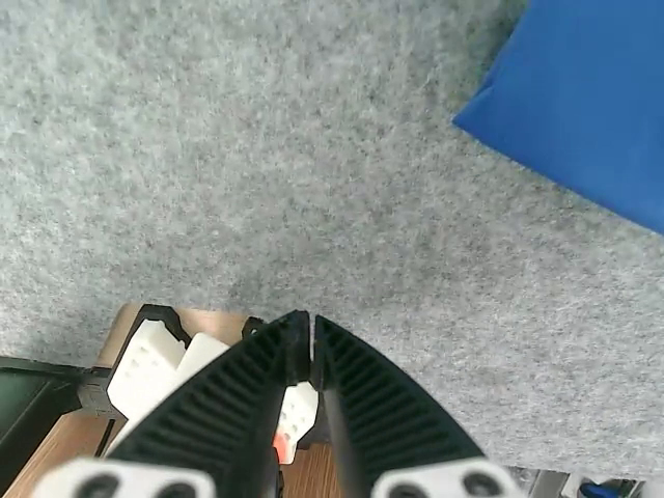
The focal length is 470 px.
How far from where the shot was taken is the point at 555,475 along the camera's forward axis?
0.869 feet

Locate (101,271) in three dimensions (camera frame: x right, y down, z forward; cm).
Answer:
(-11.4, 1.0, 22.1)

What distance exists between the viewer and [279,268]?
0.21 meters

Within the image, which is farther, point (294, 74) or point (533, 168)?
point (294, 74)

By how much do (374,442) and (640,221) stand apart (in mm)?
109

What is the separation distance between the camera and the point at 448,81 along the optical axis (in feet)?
0.52

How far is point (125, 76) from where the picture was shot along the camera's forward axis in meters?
0.17

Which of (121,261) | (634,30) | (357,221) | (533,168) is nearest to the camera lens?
(634,30)

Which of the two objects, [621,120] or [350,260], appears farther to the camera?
[350,260]

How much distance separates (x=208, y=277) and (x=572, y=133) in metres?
0.16

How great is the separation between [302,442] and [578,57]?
0.24 meters

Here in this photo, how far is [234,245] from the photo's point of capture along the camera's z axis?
0.20 metres

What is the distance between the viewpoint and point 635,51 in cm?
12.1

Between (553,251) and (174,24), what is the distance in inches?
6.48

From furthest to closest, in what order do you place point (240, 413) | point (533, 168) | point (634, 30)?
1. point (533, 168)
2. point (634, 30)
3. point (240, 413)

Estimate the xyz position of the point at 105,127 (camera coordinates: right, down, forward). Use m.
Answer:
(-0.092, -0.048, 0.183)

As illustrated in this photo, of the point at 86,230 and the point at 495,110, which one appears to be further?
the point at 86,230

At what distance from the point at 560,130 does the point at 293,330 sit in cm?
9.3

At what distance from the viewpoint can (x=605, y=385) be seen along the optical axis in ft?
0.74

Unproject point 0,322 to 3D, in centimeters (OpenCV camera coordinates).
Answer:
(-18.2, 3.9, 24.9)

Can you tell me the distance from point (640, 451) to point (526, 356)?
0.09 metres

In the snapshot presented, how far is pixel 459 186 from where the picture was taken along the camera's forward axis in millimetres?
178

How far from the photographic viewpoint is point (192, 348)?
23.3 cm
